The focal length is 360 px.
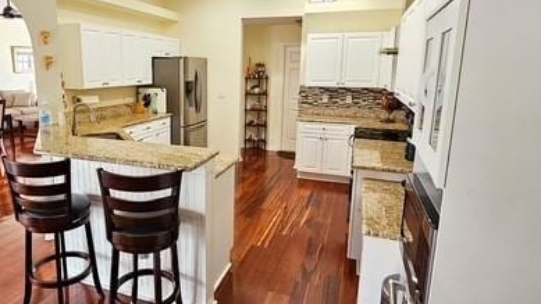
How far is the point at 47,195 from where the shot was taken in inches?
76.6

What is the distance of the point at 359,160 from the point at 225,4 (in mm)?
3839

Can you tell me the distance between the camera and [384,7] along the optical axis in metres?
4.93

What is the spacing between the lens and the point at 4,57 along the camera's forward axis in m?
7.51

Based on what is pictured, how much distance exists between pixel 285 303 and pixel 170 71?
12.2ft

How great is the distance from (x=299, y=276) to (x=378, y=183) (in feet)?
3.15

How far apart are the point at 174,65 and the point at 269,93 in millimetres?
2398

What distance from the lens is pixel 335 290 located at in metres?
2.83

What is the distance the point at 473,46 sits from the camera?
0.93 meters

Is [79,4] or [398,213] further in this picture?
[79,4]

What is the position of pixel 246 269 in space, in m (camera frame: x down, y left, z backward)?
(0.94, 0.22, -2.97)

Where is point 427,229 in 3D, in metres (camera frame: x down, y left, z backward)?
(0.22, -0.44, -1.17)

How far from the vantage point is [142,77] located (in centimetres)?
493

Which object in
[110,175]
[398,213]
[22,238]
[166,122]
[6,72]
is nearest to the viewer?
[110,175]

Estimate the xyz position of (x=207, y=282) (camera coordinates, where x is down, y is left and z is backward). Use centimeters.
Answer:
(85, 43, -239)

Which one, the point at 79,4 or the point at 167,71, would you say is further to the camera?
the point at 167,71

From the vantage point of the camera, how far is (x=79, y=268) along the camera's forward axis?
264 centimetres

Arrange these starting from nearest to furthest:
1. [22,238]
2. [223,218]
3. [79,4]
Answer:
[223,218] → [22,238] → [79,4]

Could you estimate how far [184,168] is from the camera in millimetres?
2007

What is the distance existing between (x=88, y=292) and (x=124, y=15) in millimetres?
3824

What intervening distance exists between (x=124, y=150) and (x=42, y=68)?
1.35m

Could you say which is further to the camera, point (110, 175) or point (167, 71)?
point (167, 71)

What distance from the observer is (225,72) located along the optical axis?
585cm
